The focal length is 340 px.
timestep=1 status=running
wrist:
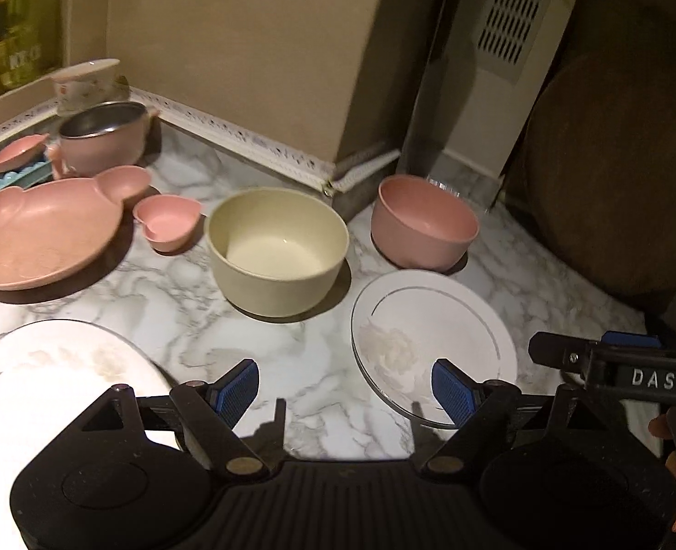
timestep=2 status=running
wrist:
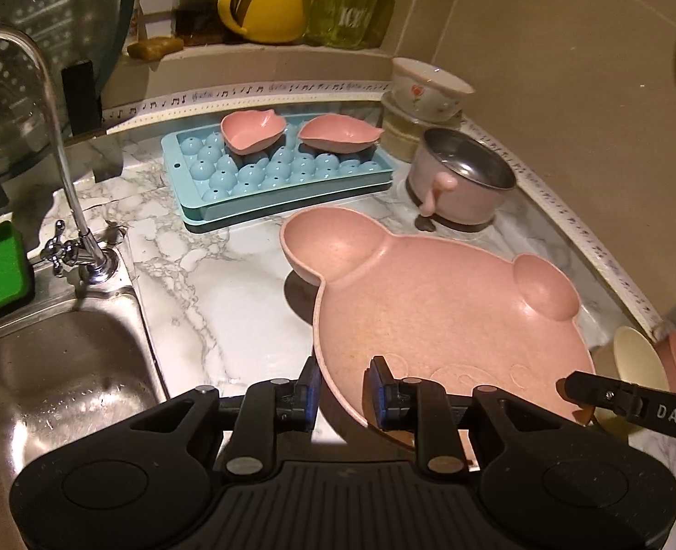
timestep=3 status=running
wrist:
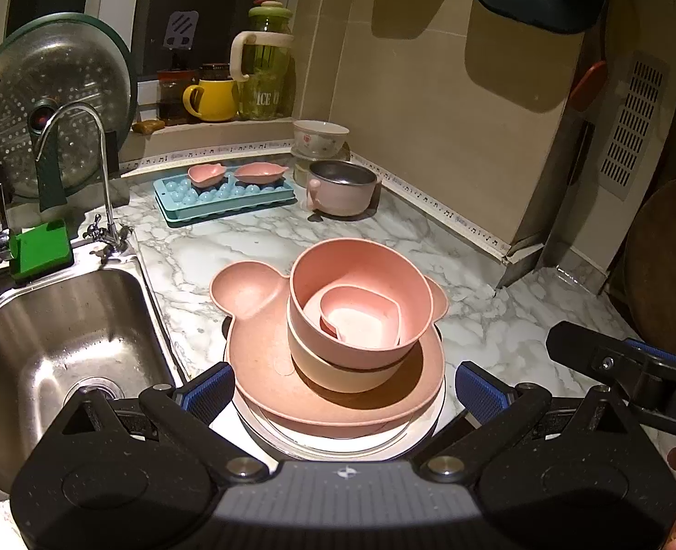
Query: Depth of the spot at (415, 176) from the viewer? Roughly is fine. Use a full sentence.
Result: From the lens, the spot at (415, 176) is about 597 mm away.
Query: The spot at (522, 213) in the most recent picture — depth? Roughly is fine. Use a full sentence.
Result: From where the picture was taken, the spot at (522, 213) in the most recent picture is about 452 mm away.
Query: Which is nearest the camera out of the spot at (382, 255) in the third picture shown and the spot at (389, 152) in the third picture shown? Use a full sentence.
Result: Between the spot at (382, 255) in the third picture shown and the spot at (389, 152) in the third picture shown, the one closer to the camera is the spot at (382, 255) in the third picture shown.
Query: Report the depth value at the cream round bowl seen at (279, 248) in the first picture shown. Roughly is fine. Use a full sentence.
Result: The z-distance from the camera to the cream round bowl seen at (279, 248) in the first picture shown is 334 mm.
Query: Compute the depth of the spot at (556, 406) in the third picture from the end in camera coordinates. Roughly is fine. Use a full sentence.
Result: The spot at (556, 406) in the third picture from the end lies at roughly 74 mm from the camera.
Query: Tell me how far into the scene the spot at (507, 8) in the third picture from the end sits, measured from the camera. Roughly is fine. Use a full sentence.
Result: The scene depth at the spot at (507, 8) in the third picture from the end is 319 mm.
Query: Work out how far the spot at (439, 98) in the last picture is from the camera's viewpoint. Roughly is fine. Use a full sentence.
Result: The estimated depth of the spot at (439, 98) in the last picture from the camera is 505 mm.
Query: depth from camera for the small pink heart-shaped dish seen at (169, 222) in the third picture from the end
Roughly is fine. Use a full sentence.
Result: Looking through the camera, the small pink heart-shaped dish seen at (169, 222) in the third picture from the end is about 322 mm away.
